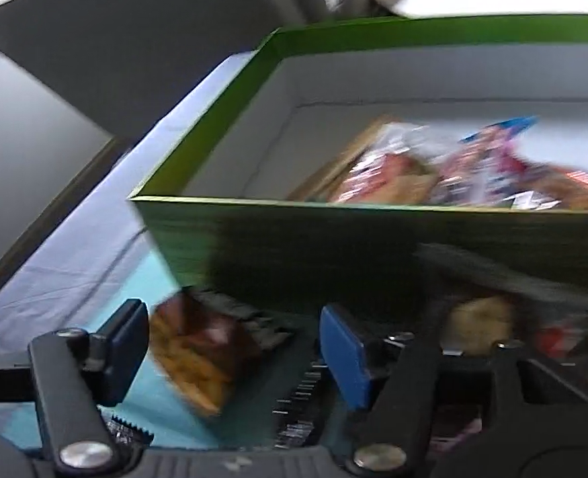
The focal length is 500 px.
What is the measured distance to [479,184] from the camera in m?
0.234

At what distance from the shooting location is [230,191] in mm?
305

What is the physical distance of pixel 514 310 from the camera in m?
0.153

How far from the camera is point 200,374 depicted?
0.639 feet

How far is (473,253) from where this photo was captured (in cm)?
17.3

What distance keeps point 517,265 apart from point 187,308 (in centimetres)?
13.6

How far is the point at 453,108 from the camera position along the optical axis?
33.8cm

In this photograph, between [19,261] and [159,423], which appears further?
[19,261]

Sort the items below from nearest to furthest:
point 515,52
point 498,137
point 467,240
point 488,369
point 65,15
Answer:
point 488,369 → point 467,240 → point 498,137 → point 515,52 → point 65,15

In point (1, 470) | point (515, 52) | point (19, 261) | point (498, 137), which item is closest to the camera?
point (1, 470)

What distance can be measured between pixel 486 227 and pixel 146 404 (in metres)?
0.162

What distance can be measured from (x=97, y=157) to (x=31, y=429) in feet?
4.435

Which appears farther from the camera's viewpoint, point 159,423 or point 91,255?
point 91,255

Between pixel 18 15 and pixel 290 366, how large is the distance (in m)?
0.750

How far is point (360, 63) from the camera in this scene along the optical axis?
349 millimetres

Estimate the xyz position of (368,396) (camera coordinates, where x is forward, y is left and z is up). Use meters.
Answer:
(0.095, -0.015, -0.031)

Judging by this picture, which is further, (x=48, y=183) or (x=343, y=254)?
(x=48, y=183)

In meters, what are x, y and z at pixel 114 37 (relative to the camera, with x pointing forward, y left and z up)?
(0.700, 0.277, 0.314)

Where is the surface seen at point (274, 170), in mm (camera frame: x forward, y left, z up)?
(334, 13, 46)

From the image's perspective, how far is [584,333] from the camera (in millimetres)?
139

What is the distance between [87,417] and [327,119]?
0.331m

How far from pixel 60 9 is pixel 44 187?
28.43 inches

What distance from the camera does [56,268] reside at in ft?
1.009
